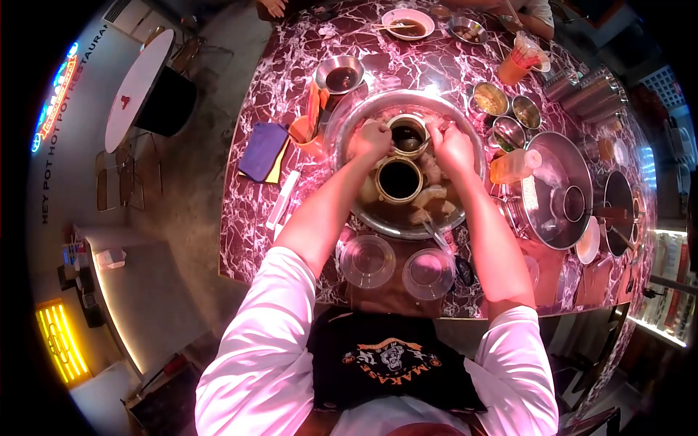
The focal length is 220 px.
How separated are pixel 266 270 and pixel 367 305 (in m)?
0.392

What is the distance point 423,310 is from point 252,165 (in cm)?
67.2

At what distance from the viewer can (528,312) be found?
25.2 centimetres

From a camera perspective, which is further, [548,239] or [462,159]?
[548,239]

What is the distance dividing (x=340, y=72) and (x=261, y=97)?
0.958 ft

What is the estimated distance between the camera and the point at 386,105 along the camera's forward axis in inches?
24.98

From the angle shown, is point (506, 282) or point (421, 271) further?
point (421, 271)

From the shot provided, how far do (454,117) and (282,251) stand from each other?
60.7 cm

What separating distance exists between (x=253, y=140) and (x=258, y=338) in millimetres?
615

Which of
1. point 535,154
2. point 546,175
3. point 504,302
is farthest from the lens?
point 546,175

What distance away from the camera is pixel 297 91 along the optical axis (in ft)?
2.005

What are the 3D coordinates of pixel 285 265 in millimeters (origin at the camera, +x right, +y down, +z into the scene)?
(-111, 60, 287)

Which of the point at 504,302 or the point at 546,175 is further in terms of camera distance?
the point at 546,175

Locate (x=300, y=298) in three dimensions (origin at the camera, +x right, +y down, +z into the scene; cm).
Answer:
(-8.5, 9.9, 26.6)

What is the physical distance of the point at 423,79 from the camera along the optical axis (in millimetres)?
585

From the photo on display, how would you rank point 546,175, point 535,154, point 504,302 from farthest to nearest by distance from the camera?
point 546,175 > point 535,154 > point 504,302

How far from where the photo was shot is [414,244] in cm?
59.8

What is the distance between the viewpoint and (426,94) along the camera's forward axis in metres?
0.585

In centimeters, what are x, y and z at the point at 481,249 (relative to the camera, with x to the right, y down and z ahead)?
(19.9, 4.9, 34.9)

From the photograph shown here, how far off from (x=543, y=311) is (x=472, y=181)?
0.589 meters

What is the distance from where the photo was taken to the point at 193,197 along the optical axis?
151.9 cm

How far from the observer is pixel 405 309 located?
0.597 meters

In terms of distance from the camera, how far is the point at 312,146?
608mm
